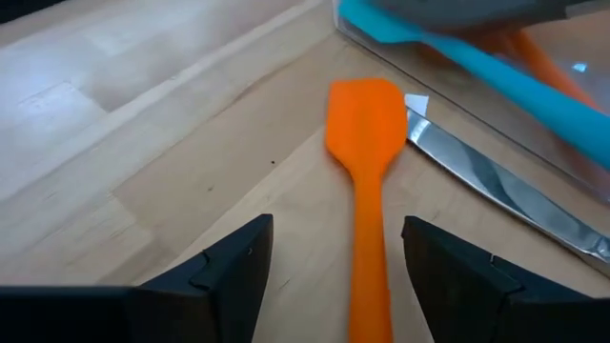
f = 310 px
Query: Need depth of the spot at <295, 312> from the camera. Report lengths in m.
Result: approximately 0.097m
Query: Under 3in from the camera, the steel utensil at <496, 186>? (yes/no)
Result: no
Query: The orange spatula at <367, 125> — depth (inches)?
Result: approximately 5.4in
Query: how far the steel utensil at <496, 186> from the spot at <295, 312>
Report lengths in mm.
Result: approximately 90mm
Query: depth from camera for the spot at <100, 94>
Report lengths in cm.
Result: approximately 15.8cm
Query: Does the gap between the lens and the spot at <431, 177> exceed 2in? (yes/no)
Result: yes
